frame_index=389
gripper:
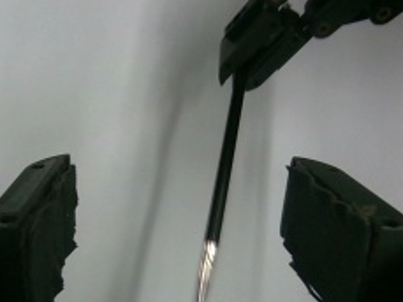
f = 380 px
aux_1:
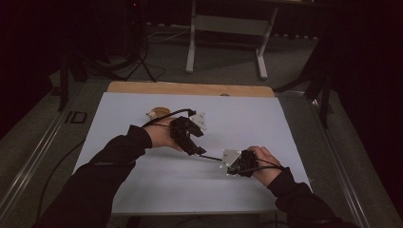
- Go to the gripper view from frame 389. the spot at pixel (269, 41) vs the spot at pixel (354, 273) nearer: The spot at pixel (354, 273).
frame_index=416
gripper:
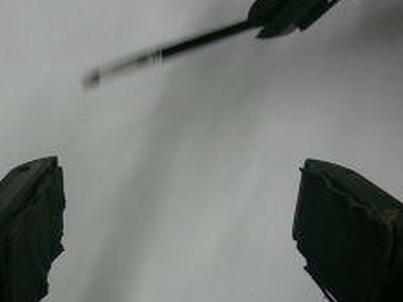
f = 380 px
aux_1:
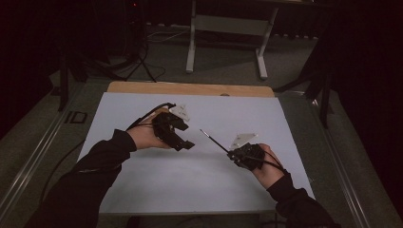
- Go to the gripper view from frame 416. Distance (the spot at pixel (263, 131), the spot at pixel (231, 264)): 10.3cm.
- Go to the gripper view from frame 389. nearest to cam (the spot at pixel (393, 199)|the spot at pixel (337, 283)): The spot at pixel (337, 283).
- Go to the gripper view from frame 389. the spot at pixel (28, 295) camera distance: 6.9cm.
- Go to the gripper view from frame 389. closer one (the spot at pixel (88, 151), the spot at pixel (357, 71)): The spot at pixel (88, 151).
